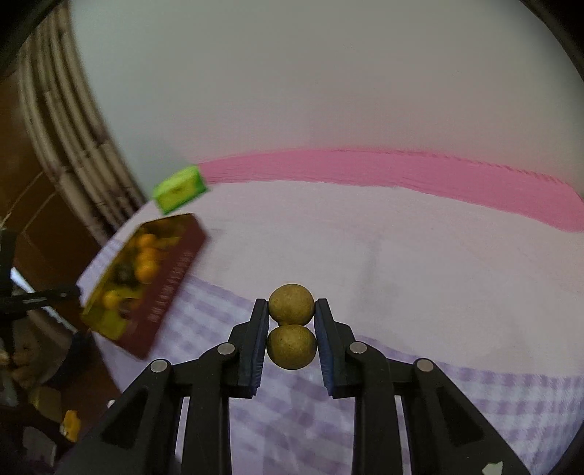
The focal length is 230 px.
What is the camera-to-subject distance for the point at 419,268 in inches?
8.48

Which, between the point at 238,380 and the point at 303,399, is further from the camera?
the point at 303,399

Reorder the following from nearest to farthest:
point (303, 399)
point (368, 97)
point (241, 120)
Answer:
point (303, 399)
point (368, 97)
point (241, 120)

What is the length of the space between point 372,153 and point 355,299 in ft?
1.13

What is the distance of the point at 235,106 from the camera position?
1.634 feet

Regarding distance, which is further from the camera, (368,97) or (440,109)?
(368,97)

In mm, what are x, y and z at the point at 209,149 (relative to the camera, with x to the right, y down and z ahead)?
(-268, -328, 658)

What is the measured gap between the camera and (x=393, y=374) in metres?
0.07

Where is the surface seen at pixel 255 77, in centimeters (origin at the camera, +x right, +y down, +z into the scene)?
(-8.4, -40.5, 41.4)

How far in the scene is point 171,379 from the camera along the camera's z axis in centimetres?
6.0

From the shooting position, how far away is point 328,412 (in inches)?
5.65

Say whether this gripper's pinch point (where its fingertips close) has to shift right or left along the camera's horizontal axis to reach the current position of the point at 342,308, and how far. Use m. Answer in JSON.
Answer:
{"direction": "right", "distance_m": 0.050}

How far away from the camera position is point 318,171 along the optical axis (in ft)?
1.38

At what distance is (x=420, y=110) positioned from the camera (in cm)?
31.9

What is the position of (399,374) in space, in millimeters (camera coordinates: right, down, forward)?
(39, 45, 64)

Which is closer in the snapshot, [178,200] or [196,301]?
[196,301]

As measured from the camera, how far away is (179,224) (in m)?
0.36

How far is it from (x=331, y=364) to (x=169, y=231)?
405 millimetres

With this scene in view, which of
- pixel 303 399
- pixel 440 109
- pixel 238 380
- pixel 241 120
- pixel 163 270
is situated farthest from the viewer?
pixel 241 120

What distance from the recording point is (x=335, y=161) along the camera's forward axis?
1.422ft

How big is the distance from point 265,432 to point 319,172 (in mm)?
416

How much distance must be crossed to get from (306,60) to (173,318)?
0.52 metres

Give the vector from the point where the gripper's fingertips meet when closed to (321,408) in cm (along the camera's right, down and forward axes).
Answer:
(2.4, 9.3, 1.9)

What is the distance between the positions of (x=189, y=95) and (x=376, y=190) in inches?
23.96

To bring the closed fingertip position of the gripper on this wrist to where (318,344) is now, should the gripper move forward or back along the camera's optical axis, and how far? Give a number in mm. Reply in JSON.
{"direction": "back", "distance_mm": 31}

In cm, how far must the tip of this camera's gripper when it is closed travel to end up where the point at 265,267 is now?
15.4

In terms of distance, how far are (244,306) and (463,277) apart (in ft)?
0.81
